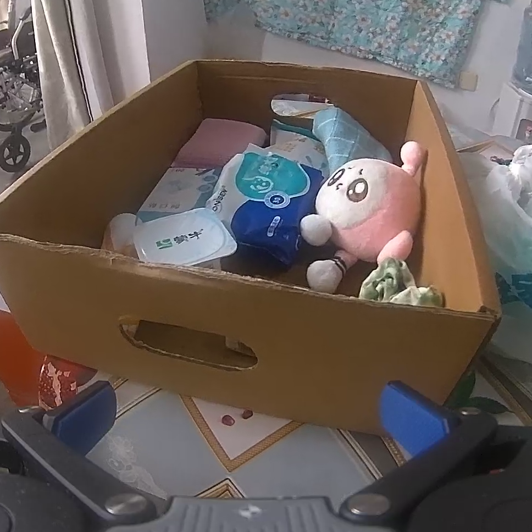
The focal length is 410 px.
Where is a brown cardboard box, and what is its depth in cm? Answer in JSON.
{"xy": [316, 353], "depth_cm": 20.0}
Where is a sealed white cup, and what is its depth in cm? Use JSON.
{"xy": [183, 244], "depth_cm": 27.2}
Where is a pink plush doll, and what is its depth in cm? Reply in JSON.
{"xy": [370, 211], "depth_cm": 29.8}
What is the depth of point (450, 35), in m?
1.418
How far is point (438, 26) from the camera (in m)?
1.410
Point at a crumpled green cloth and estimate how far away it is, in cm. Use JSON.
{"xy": [395, 284], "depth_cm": 23.7}
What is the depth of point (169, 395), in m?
0.273
